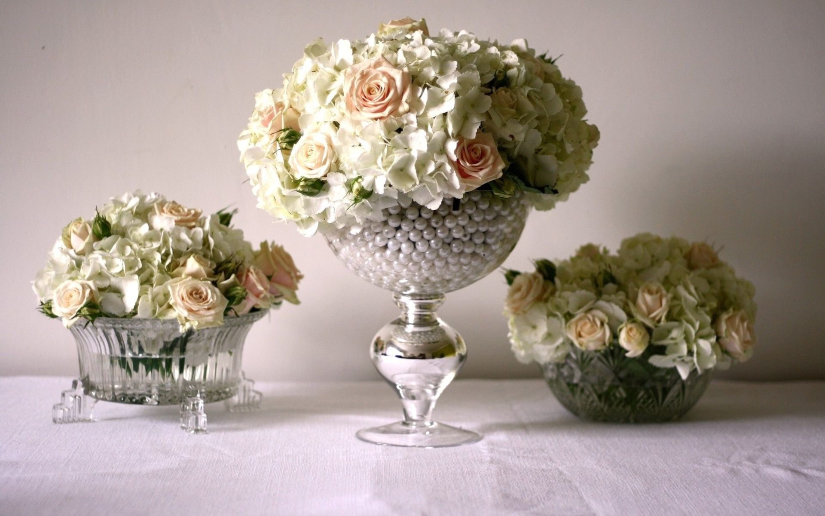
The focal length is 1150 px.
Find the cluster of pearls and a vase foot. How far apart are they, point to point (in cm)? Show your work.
Cluster of pearls: pixel (433, 243), depth ≈ 110.3 cm
Vase foot: pixel (418, 434), depth ≈ 118.8 cm
Difference across the image ≈ 19.7 cm
Depth difference = 118.8 - 110.3 = 8.5 cm
Straight-line distance = √(difference across the image² + depth difference²) = √(19.7² + 8.5²) = 21.5 cm
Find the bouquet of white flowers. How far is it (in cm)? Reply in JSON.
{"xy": [413, 128], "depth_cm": 103.7}
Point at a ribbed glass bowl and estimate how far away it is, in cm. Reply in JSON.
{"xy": [159, 358], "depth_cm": 121.1}
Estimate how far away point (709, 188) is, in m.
1.46
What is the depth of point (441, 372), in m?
1.18
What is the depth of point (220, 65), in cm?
144.9
